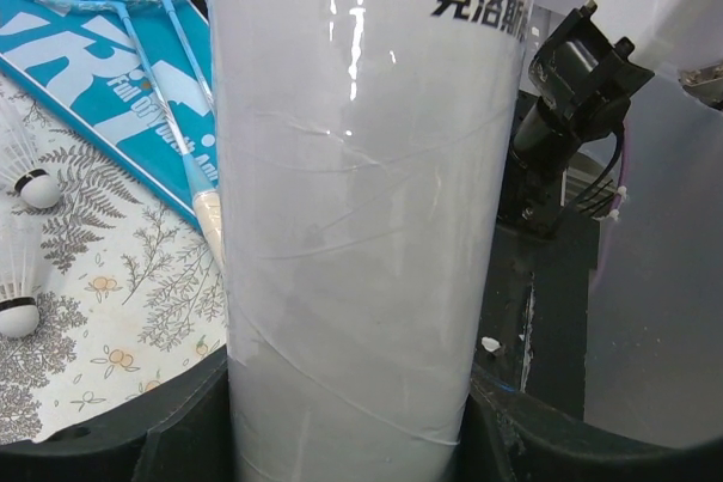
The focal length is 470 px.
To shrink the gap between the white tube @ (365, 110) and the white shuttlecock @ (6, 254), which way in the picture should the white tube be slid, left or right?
left

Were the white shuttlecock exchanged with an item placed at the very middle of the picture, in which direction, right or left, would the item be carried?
left

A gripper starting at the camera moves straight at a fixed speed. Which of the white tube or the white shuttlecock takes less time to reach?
the white tube

